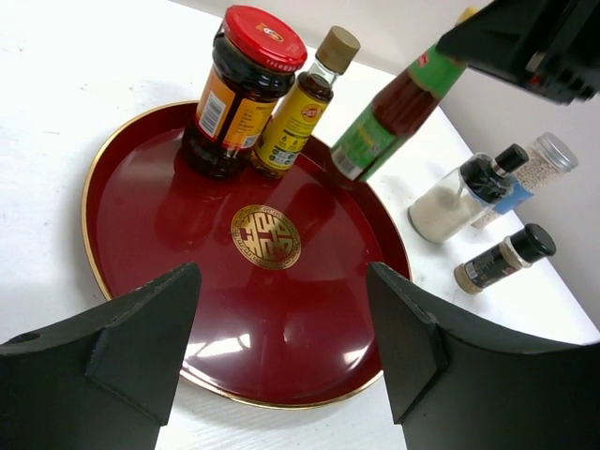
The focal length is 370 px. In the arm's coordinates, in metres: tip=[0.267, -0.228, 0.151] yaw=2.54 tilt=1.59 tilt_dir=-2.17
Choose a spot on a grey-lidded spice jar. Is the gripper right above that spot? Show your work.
Grey-lidded spice jar: pixel (530, 244)
Going straight down, the gripper lands at: (187, 372)
Offset right in the image ≈ 0.308 m
Offset up in the image ≈ 0.152 m
Image right, in the arm's axes = (cos(yaw), sin(yaw)) = (cos(2.54), sin(2.54)) = (-0.824, 0.566)
Image up, in the arm's axes = (-sin(yaw), cos(yaw)) = (-0.566, -0.824)
Move = offset right · image right + offset up · image up = 0.308 · (-0.824, 0.566) + 0.152 · (-0.566, -0.824) = (-0.340, 0.049) m
Goal = tip + move = (0.267, -0.228) + (-0.340, 0.049) = (-0.073, -0.179) m
Distance to move = √((-0.340)² + 0.049²) = 0.344 m
Lined up (within 0.02 m)? 0.344 ≥ 0.02, so no
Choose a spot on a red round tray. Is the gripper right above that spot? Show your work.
Red round tray: pixel (282, 337)
Going straight down, the gripper lands at: (187, 372)
Offset right in the image ≈ 0.068 m
Offset up in the image ≈ 0.037 m
Image right, in the arm's axes = (cos(yaw), sin(yaw)) = (cos(2.54), sin(2.54)) = (-0.824, 0.566)
Image up, in the arm's axes = (-sin(yaw), cos(yaw)) = (-0.566, -0.824)
Move = offset right · image right + offset up · image up = 0.068 · (-0.824, 0.566) + 0.037 · (-0.566, -0.824) = (-0.077, 0.008) m
Goal = tip + move = (0.267, -0.228) + (-0.077, 0.008) = (0.190, -0.220) m
Distance to move = √((-0.077)² + 0.008²) = 0.077 m
Lined up (within 0.02 m)? 0.077 ≥ 0.02, so no
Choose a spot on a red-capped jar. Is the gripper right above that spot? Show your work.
Red-capped jar: pixel (259, 52)
Going straight down, the gripper lands at: (187, 372)
Offset right in the image ≈ -0.023 m, after correcting for the viewing angle (in raw pixels, the point is right of the landing spot)
Offset up in the image ≈ 0.168 m
Image right, in the arm's axes = (cos(yaw), sin(yaw)) = (cos(2.54), sin(2.54)) = (-0.824, 0.566)
Image up, in the arm's axes = (-sin(yaw), cos(yaw)) = (-0.566, -0.824)
Move = offset right · image right + offset up · image up = -0.023 · (-0.824, 0.566) + 0.168 · (-0.566, -0.824) = (-0.076, -0.151) m
Goal = tip + move = (0.267, -0.228) + (-0.076, -0.151) = (0.191, -0.379) m
Distance to move = √((-0.076)² + (-0.151)²) = 0.169 m
Lined up (within 0.02 m)? 0.169 ≥ 0.02, so no
